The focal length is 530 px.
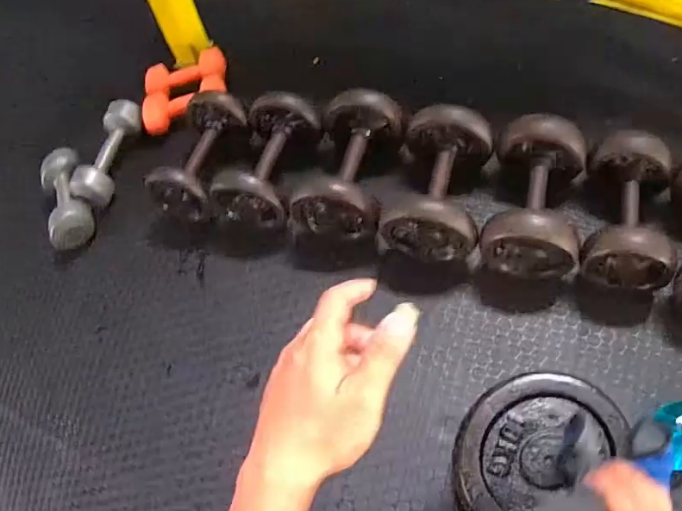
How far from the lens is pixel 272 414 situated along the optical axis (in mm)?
303

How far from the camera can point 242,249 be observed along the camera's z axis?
3.040 ft

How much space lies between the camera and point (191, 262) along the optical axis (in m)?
0.927

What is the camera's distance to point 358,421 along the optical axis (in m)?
0.286

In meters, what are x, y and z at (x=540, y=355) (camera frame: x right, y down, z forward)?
(0.286, 0.145, 0.720)

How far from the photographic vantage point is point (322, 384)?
0.959ft

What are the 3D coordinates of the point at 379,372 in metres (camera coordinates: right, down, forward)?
(0.021, 0.065, 0.293)

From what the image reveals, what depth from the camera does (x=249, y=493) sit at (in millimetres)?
277

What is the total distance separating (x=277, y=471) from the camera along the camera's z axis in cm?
27.7

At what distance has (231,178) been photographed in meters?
0.836

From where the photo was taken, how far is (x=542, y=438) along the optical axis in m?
0.463
